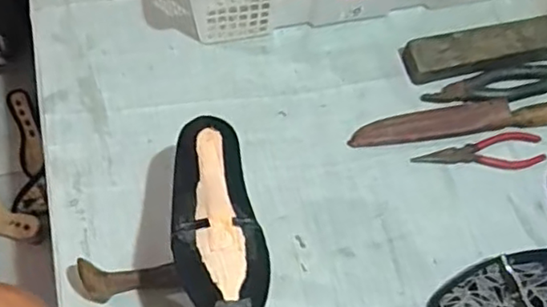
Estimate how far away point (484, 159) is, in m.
0.749
